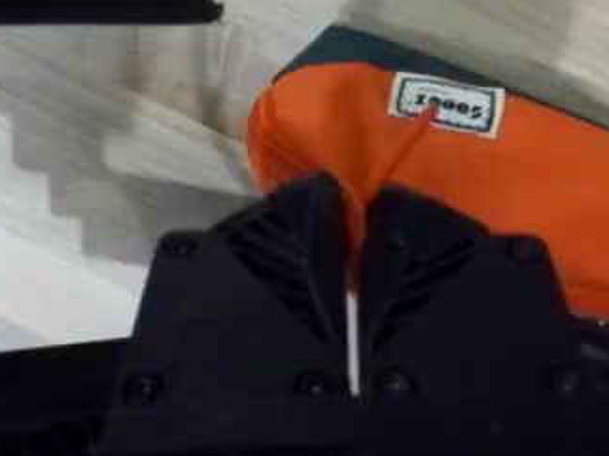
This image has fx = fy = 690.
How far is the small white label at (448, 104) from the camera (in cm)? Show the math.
Real span ≈ 3.5 cm
Opposite edges: (390, 94), (500, 114)
Span in pixels = √((500 - 390)² + (114 - 94)²) = 112 px
Distance = focal length × real span / span in pixels = 690 × 3.5 / 112 = 21.6 cm
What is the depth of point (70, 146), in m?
0.300
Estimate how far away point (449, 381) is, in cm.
12.7
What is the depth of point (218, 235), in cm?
16.4
